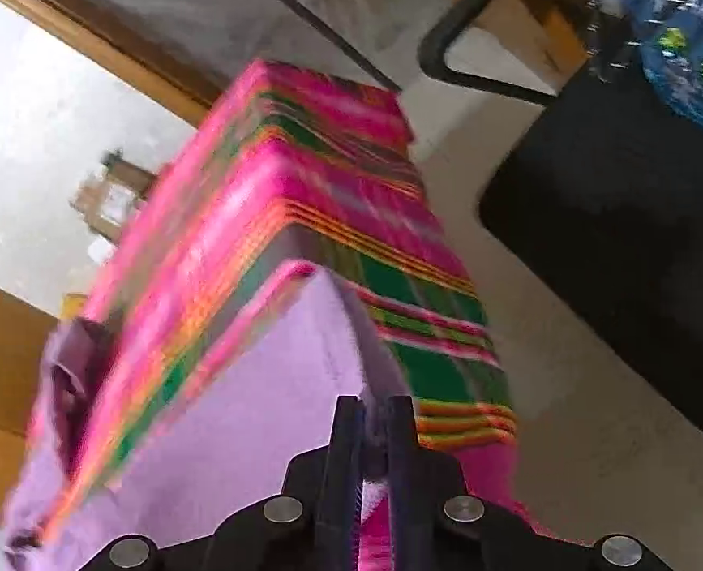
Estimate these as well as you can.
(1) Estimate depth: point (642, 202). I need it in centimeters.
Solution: Around 43.4 cm.
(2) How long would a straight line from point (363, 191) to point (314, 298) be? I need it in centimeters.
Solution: Close to 20.2 cm.
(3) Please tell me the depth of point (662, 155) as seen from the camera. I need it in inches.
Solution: The camera is 16.8 in from point (662, 155).
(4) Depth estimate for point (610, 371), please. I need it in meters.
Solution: Somewhere near 0.818 m.
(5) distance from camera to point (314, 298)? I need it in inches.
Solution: The depth is 8.4 in.
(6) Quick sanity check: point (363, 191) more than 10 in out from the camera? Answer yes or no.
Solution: yes
